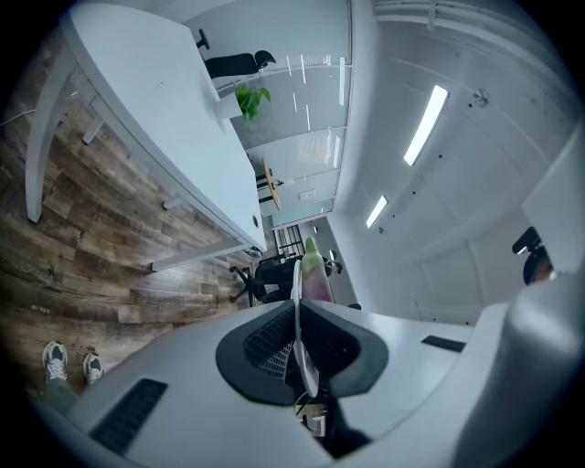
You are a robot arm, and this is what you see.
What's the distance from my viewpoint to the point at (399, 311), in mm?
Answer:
It's about 2884 mm away.
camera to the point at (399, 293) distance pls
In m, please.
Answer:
2.896 m from the camera.
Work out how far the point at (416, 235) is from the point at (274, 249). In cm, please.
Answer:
approx 376.5 cm
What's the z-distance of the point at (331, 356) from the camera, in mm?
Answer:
Looks like 66 mm.
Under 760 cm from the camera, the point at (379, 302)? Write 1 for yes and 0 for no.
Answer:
1
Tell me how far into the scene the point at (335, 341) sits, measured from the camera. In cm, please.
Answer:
Somewhere near 6.4 cm.
